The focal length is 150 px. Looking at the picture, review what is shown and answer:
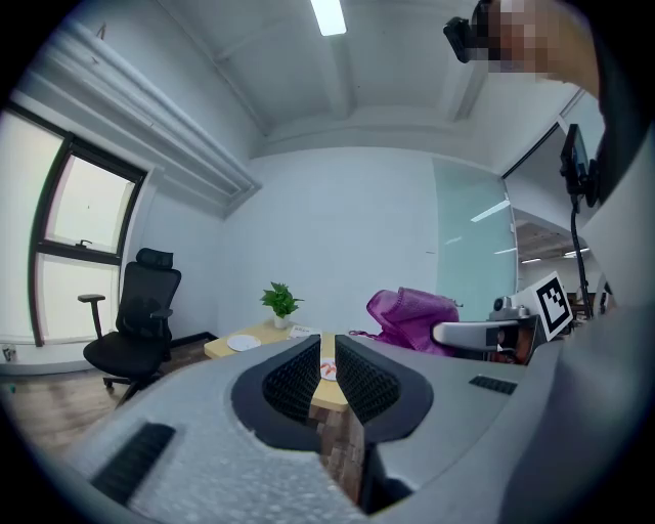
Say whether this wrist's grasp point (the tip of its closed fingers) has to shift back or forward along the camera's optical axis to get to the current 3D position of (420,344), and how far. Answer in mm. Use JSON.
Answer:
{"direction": "forward", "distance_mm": 31}

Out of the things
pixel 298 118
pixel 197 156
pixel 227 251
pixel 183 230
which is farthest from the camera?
pixel 298 118

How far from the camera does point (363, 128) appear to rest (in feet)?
5.35

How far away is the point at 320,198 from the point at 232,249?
1.21 meters

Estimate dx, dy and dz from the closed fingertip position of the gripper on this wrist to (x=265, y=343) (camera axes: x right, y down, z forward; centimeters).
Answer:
(-30.8, 35.6, 57.0)

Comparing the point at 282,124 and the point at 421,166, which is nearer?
the point at 421,166

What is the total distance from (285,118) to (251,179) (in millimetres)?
1378

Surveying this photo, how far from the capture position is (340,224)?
1420mm

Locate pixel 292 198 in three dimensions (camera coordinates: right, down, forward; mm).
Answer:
(-374, -677, 1590)

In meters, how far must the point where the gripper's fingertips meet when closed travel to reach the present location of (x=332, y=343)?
0.81

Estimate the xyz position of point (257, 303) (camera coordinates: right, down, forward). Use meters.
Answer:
(-0.735, 0.458, 1.532)

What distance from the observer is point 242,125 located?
1560 mm

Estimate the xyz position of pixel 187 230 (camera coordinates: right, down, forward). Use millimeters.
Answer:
(-1552, -332, 1375)

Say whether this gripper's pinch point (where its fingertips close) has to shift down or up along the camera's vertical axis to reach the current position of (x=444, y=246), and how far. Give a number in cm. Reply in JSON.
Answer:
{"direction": "up", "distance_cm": 17.8}

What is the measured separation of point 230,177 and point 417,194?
201.7 centimetres

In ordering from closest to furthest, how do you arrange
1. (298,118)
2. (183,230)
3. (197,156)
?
(197,156)
(183,230)
(298,118)

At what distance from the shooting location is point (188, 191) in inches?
51.01

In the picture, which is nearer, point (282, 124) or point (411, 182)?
point (411, 182)

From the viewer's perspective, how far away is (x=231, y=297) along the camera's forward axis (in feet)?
5.36

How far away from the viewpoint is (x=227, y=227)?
178.9cm

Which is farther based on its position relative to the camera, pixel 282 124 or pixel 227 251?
pixel 282 124

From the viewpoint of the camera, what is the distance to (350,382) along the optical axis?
0.09 m

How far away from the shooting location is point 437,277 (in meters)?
1.15

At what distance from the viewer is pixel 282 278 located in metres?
1.50

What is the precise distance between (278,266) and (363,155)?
1.49m

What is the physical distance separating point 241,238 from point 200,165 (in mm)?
990

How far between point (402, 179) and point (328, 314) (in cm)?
147.3
